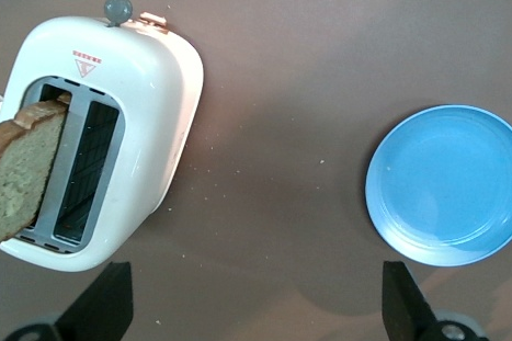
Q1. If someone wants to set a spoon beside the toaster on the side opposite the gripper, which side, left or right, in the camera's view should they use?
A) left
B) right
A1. A

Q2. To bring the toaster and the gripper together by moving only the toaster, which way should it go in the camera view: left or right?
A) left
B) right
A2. B

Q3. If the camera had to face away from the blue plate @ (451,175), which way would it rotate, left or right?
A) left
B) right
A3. A

